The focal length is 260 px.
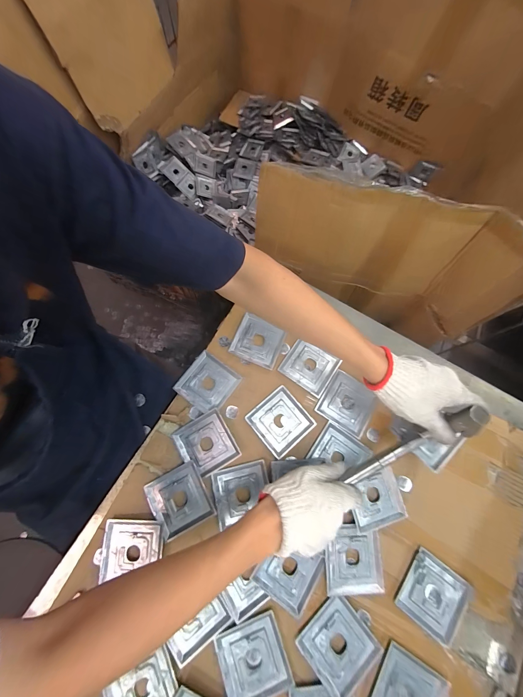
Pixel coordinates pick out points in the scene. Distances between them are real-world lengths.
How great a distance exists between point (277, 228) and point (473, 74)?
2.782 ft

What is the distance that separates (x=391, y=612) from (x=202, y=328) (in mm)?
1088

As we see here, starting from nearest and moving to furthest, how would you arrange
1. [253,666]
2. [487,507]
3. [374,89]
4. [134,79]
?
[253,666]
[487,507]
[134,79]
[374,89]

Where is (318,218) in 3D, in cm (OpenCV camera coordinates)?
(11.8, -27.2, 54.1)

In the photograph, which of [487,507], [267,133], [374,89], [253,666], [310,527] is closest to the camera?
[310,527]

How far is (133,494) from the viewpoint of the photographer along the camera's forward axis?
42.4 centimetres

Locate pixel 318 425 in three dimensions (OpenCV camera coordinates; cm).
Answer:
(9.9, 13.5, 46.7)

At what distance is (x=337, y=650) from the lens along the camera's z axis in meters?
0.384

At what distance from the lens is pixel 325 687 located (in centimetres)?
37.2

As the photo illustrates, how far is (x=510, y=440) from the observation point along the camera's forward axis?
0.478 meters

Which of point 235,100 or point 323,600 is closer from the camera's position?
point 323,600

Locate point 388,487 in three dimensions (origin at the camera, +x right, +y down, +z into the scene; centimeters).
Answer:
(20.8, 22.9, 44.3)

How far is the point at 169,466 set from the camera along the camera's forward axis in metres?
0.436

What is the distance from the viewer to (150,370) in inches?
19.84

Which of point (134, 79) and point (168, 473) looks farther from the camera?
point (134, 79)

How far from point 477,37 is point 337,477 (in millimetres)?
1222

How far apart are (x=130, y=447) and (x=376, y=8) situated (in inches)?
55.01

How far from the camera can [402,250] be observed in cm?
53.9

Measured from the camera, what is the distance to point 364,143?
1090 millimetres

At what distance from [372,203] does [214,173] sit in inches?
35.71

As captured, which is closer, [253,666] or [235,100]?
[253,666]

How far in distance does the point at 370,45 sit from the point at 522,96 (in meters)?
0.497

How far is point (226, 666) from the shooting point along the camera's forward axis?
375mm
